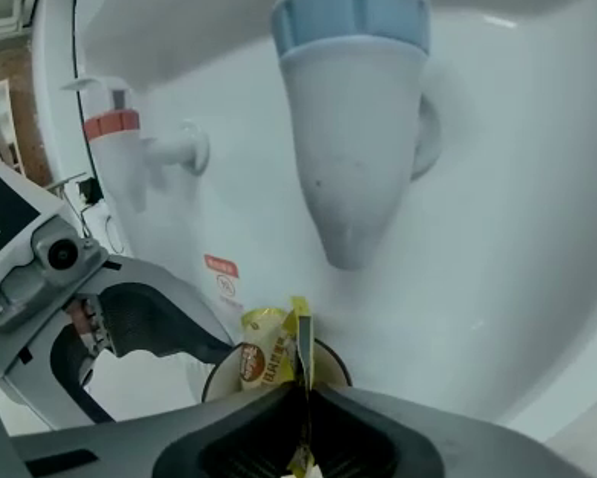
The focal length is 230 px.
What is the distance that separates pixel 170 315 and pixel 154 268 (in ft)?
0.120

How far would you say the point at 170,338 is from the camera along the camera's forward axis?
0.484 ft

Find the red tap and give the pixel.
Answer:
(116, 135)

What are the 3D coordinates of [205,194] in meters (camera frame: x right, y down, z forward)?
(-0.053, -0.026, 0.128)

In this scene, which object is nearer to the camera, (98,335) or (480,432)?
(480,432)

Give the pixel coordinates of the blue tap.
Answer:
[351, 74]

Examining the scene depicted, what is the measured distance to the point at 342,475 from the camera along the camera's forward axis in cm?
6.4

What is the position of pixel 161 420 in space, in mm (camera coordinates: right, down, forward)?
(-48, 61, 58)

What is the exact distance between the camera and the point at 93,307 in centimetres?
12.1

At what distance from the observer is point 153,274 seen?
0.143 metres

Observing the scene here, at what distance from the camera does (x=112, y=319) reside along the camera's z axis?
0.132 meters

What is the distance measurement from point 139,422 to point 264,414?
46mm

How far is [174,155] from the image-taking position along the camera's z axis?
111 mm

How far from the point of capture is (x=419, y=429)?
53 mm

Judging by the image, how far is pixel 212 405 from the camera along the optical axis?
0.244 feet

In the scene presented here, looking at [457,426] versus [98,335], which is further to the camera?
[98,335]

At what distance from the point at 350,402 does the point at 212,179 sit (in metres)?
0.126

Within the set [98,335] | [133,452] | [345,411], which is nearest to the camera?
[133,452]

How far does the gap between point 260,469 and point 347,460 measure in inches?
1.40
